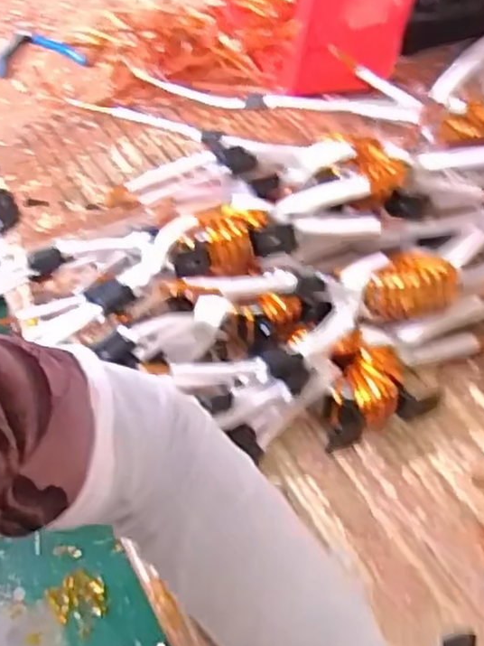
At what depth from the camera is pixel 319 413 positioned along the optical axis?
556mm

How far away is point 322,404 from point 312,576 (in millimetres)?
239

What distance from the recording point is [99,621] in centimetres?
113.5

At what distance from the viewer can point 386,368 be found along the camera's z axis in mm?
565

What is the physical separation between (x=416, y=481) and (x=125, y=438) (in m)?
0.309

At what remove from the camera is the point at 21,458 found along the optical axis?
0.860 feet

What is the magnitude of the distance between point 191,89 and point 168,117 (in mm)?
46

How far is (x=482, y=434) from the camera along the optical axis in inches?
23.41

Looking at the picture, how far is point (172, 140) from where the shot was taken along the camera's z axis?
0.817 meters

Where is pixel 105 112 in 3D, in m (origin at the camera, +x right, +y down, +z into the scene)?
(-0.171, -0.260, 0.858)

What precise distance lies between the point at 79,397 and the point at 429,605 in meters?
0.307

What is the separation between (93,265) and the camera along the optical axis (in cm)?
64.7

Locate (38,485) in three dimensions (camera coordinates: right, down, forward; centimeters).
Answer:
(-8.0, 6.3, 27.0)

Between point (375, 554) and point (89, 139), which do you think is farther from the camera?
point (89, 139)

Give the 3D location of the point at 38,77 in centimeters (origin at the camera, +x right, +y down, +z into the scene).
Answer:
(-26.3, -31.6, 88.0)

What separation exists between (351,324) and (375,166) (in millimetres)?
188

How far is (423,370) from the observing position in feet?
2.030

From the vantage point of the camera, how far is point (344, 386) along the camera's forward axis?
1.811 feet

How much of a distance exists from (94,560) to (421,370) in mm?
781
